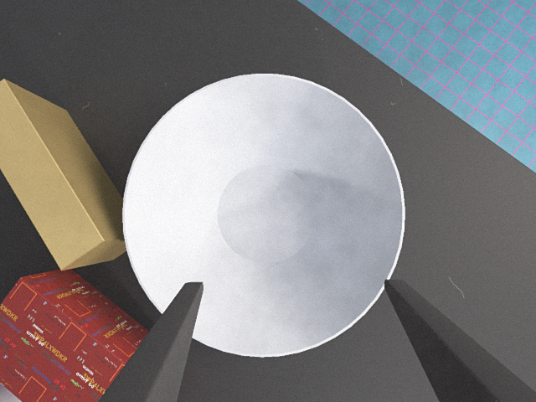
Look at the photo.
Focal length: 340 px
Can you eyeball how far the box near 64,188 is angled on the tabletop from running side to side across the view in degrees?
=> 56°
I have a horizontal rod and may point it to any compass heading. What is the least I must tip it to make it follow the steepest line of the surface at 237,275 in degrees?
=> 45°
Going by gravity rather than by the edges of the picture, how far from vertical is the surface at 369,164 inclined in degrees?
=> 41°
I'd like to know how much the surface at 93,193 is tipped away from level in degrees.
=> 90°
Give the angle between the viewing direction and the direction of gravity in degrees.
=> 5°
